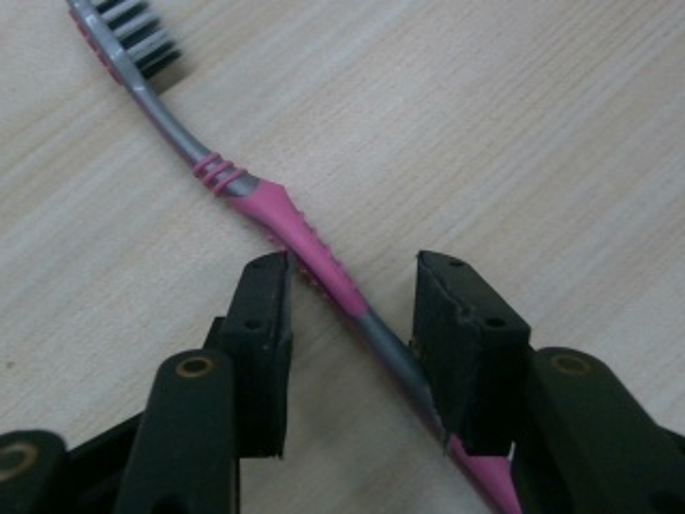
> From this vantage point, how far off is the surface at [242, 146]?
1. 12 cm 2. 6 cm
1.
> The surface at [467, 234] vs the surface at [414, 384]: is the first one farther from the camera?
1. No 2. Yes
2.
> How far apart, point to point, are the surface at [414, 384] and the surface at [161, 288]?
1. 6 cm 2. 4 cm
1.
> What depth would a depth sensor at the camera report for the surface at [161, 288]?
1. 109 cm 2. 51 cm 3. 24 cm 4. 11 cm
4.
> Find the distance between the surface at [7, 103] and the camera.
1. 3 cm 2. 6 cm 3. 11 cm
3.
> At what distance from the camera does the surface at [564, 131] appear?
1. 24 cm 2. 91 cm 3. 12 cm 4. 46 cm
3.
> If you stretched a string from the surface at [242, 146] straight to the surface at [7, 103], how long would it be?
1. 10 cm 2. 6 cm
2.
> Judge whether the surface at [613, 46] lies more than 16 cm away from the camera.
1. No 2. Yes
1.
